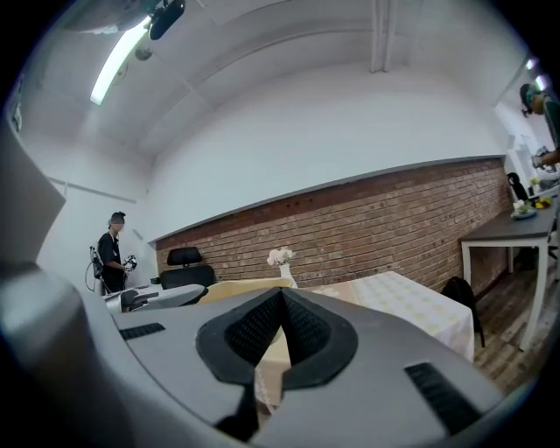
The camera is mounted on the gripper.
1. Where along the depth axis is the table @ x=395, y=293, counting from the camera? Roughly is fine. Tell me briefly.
The estimated depth of the table @ x=395, y=293 from the camera is 415 mm.
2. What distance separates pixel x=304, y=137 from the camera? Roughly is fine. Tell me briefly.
Measured from the camera, pixel x=304, y=137 is 1010 mm away.
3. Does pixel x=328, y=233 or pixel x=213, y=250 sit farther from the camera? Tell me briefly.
Of pixel x=328, y=233 and pixel x=213, y=250, the more remote from the camera is pixel x=213, y=250.
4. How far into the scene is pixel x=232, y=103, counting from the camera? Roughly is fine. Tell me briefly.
In camera coordinates, pixel x=232, y=103 has a depth of 1414 mm.
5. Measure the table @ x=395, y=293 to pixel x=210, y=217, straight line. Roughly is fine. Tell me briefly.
The segment joining the table @ x=395, y=293 and pixel x=210, y=217 has a length of 1458 mm.
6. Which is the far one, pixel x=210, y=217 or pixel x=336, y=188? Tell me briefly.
Checking pixel x=210, y=217 against pixel x=336, y=188, the farther from the camera turns out to be pixel x=210, y=217.
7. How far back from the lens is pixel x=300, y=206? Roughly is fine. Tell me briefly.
From where the picture was taken, pixel x=300, y=206 is about 1087 mm away.
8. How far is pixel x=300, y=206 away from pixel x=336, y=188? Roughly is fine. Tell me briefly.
The estimated distance from pixel x=336, y=188 to pixel x=300, y=206 is 331 mm.
